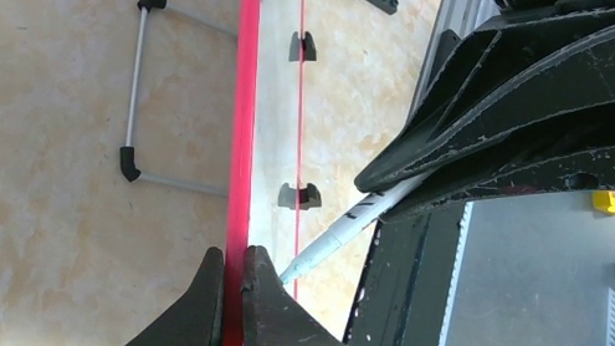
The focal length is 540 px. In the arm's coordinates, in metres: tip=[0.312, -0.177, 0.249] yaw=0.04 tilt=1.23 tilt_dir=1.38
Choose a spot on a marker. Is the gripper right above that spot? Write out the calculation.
Marker: at (377, 203)
Spot straight below the gripper: (40, 311)
Error right in the image ≈ 0.081 m
Error up in the image ≈ 0.034 m
Image right, in the arm's axes = (cos(yaw), sin(yaw)) = (cos(0.04), sin(0.04)) = (0.999, 0.040)
Image up, in the arm's axes = (-sin(yaw), cos(yaw)) = (-0.040, 0.999)
Move = error right · image right + error up · image up = 0.081 · (0.999, 0.040) + 0.034 · (-0.040, 0.999) = (0.080, 0.037) m
Target = tip + move = (0.312, -0.177) + (0.080, 0.037) = (0.392, -0.140) m
Distance to move = √(0.080² + 0.037²) = 0.088 m
Lined up (within 0.02 m)? 0.088 ≥ 0.02, so no
